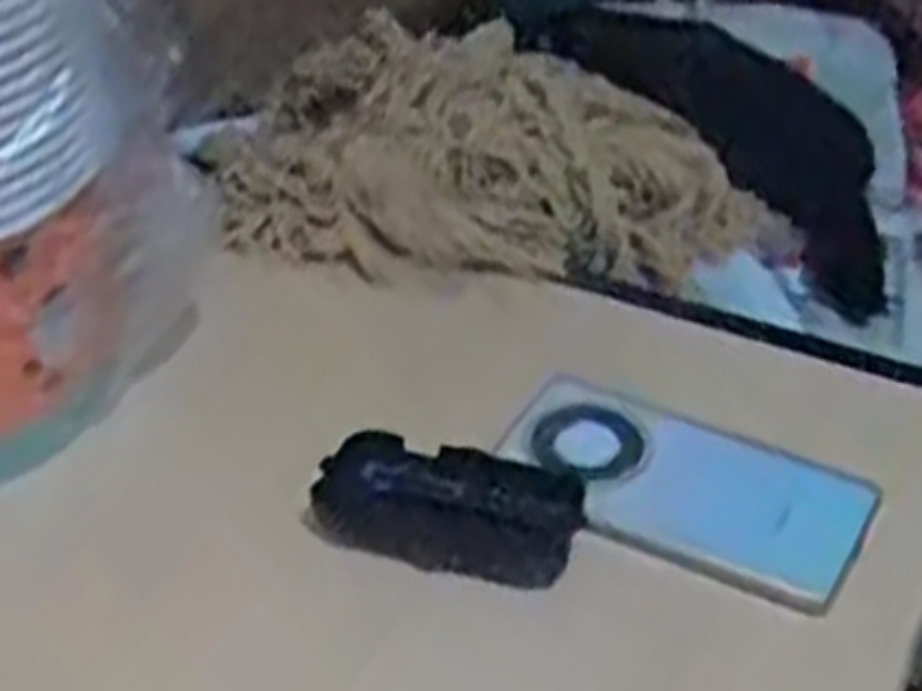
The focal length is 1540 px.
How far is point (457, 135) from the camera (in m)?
0.810
